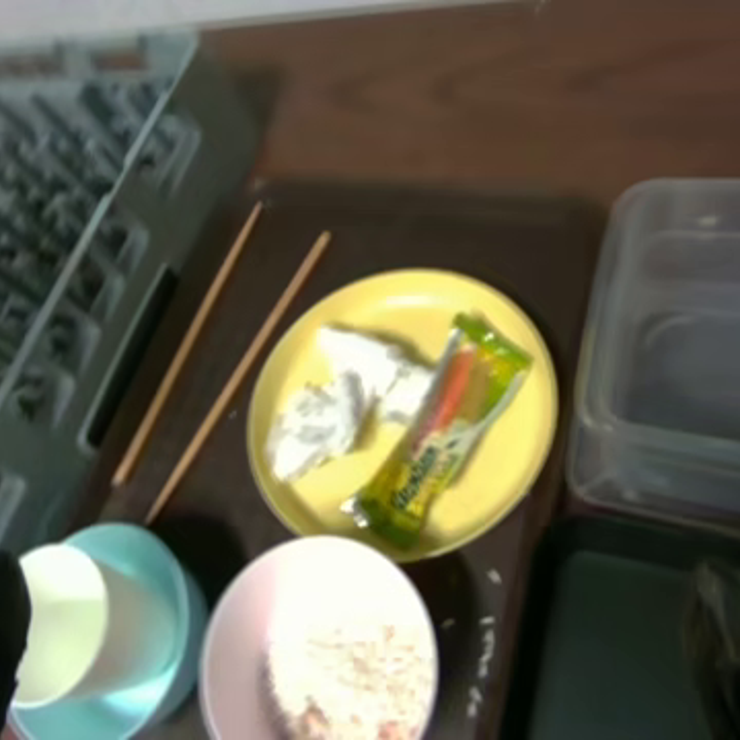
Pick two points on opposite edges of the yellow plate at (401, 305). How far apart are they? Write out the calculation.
Real size ≈ 18.5 cm
Edges: (262, 374), (548, 448)
Apparent size = √((548 − 262)² + (448 − 374)²) = 295 px
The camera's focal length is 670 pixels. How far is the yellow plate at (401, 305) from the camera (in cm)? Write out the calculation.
Depth = focal length × real size / apparent size = 670 × 18.5 / 295 = 42.0 cm
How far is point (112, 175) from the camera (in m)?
0.60
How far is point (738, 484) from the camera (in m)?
0.31
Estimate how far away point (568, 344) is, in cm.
39.5
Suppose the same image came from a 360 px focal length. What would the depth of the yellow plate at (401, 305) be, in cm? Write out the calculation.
Depth = focal length × real size / apparent size = 360 × 18.5 / 295 = 22.6 cm
